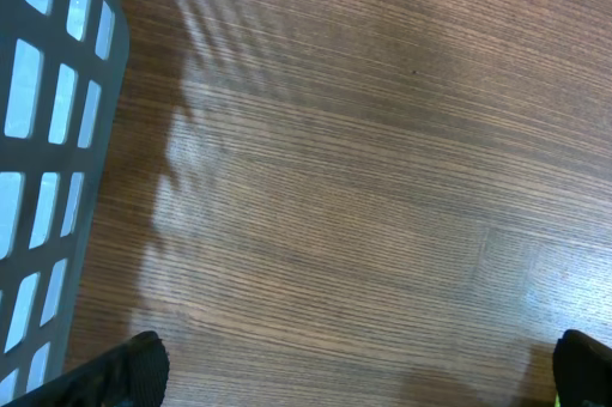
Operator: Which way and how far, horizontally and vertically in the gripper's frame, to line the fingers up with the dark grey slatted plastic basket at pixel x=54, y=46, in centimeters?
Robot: left by 10.7 cm / up by 6.6 cm
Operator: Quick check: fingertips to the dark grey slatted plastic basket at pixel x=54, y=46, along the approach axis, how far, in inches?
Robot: 2.9 in
